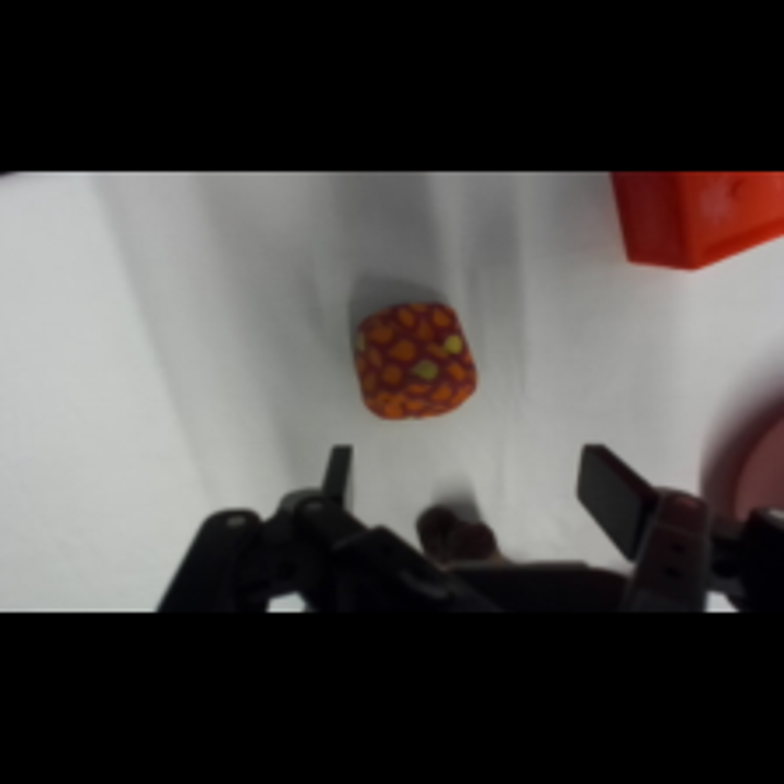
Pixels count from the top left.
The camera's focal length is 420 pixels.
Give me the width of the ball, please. about 6cm
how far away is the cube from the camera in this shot about 19cm
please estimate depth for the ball about 21cm
